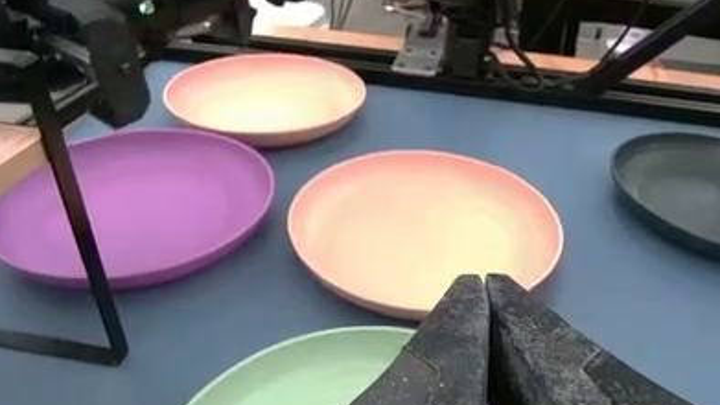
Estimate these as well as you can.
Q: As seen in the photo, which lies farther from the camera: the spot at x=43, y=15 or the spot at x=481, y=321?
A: Probably the spot at x=43, y=15.
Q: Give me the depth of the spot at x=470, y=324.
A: The depth is 8.2 centimetres.
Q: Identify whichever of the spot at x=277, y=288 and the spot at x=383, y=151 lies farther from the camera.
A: I'd go with the spot at x=383, y=151.
